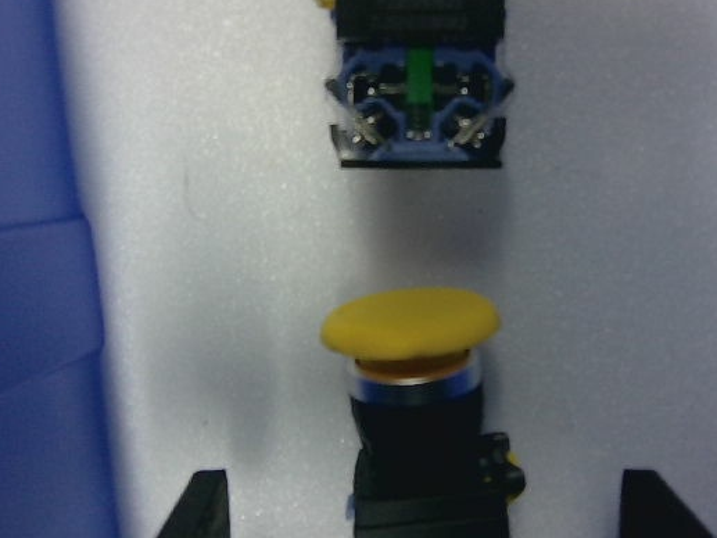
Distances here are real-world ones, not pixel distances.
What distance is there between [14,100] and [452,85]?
9.3 centimetres

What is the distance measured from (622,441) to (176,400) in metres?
0.114

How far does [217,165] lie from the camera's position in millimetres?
157

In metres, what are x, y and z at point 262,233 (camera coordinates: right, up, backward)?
(-0.024, 0.009, -0.159)

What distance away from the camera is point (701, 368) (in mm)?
158

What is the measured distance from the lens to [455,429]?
0.449ft

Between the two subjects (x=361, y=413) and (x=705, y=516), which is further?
(x=705, y=516)

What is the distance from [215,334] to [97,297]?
0.101ft

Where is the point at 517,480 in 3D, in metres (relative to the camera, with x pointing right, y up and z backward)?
(0.034, -0.045, -0.138)

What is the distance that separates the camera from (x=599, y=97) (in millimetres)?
150

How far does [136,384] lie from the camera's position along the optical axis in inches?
6.55

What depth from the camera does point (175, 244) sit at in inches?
6.32

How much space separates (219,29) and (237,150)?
0.093ft

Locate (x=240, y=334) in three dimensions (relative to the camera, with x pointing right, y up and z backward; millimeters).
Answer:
(-30, -17, -163)

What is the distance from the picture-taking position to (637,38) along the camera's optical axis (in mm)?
147

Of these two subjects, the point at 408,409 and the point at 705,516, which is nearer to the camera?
the point at 408,409

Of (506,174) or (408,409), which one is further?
(506,174)

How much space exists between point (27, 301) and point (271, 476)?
73 millimetres

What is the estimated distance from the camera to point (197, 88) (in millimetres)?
154

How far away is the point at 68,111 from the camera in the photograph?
0.157 metres
